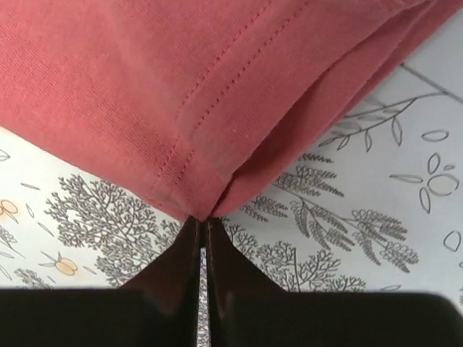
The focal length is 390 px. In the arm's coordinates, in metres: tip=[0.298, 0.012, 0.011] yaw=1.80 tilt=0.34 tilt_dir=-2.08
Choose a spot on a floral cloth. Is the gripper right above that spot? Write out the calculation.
Floral cloth: at (404, 199)
Going straight down, the gripper lands at: (205, 217)
Offset right in the image ≈ 0.065 m
Offset up in the image ≈ 0.025 m
Image right, in the arm's axes = (cos(yaw), sin(yaw)) = (cos(1.80), sin(1.80)) = (-0.227, 0.974)
Image up, in the arm's axes = (-sin(yaw), cos(yaw)) = (-0.974, -0.227)
Move = offset right × image right + offset up × image up = 0.065 × (-0.227, 0.974) + 0.025 × (-0.974, -0.227) = (-0.039, 0.058) m
Target = tip + move = (0.298, 0.012) + (-0.039, 0.058) = (0.259, 0.070) m
Length of the move = √((-0.039)² + 0.058²) = 0.070 m
Lined up (within 0.02 m)? 0.070 ≥ 0.02, so no
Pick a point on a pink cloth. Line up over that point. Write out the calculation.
Pink cloth: at (174, 60)
Going straight down, the gripper lands at: (205, 217)
Offset right in the image ≈ -0.006 m
Offset up in the image ≈ 0.065 m
Image right, in the arm's axes = (cos(yaw), sin(yaw)) = (cos(1.80), sin(1.80)) = (-0.227, 0.974)
Image up, in the arm's axes = (-sin(yaw), cos(yaw)) = (-0.974, -0.227)
Move = offset right × image right + offset up × image up = -0.006 × (-0.227, 0.974) + 0.065 × (-0.974, -0.227) = (-0.062, -0.021) m
Target = tip + move = (0.298, 0.012) + (-0.062, -0.021) = (0.236, -0.009) m
Length of the move = √((-0.062)² + (-0.021)²) = 0.065 m
Already lined up (within 0.02 m)? 0.065 ≥ 0.02, so no
